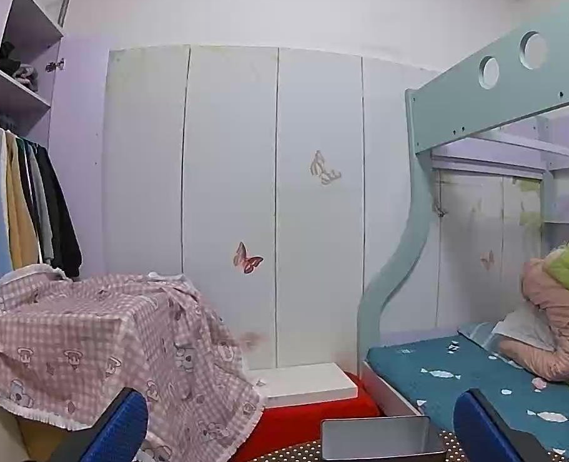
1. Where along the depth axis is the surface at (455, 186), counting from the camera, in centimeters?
176.7
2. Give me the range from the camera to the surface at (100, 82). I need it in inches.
57.2
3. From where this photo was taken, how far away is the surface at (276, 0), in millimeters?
1656
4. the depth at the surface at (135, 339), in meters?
0.809
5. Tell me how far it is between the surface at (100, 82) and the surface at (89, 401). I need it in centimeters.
129.9
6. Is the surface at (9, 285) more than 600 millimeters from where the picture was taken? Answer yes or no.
Yes.
